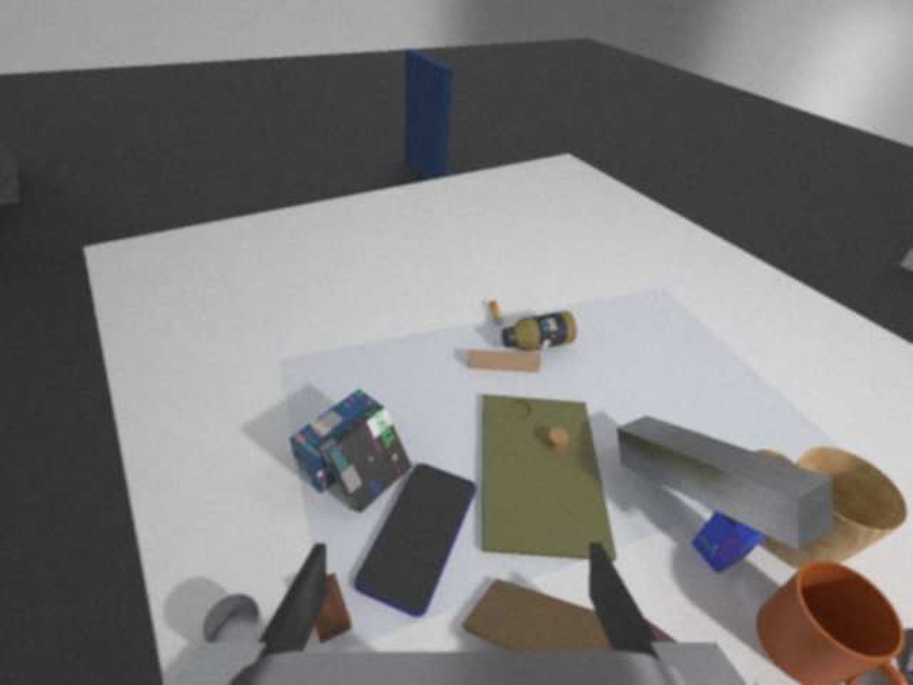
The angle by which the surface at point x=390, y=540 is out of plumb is 90°.
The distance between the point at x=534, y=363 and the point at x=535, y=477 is 18 cm.
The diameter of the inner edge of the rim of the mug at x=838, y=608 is 8 cm.
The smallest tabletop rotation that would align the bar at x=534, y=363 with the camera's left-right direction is 1°.
